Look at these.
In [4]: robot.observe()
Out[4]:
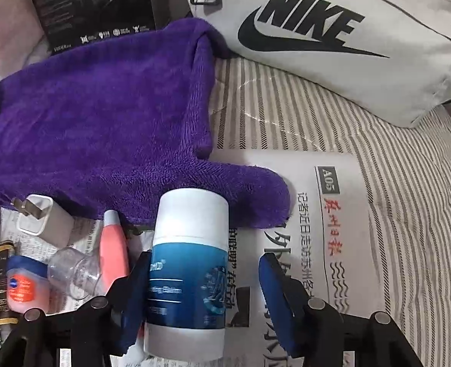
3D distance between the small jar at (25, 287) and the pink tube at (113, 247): 0.064 m
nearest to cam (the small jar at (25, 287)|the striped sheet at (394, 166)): The small jar
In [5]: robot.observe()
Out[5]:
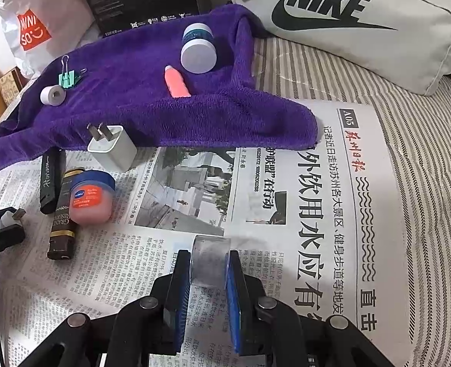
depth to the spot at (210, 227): 0.139 m
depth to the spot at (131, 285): 0.122 m
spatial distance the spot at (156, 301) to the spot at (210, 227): 0.070 m
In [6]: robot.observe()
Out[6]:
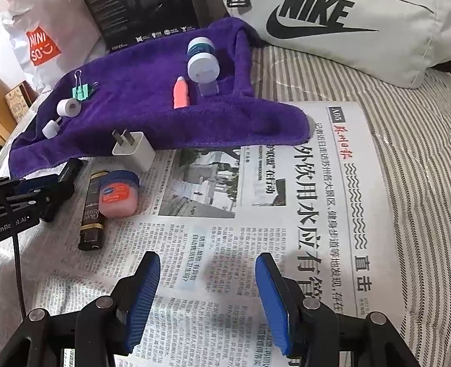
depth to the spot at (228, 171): 0.188 m
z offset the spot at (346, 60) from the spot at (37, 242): 0.061 m
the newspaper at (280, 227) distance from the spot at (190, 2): 0.402 m
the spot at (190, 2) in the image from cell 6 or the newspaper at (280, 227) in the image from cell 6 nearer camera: The newspaper at (280, 227) in the image from cell 6
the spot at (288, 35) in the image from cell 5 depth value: 0.248 m
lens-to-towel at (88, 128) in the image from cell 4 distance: 0.178 m
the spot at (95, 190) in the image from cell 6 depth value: 0.191 m
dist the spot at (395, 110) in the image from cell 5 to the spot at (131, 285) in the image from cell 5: 0.267 m
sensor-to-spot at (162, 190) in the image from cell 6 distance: 0.190 m
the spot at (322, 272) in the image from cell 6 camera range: 0.129 m
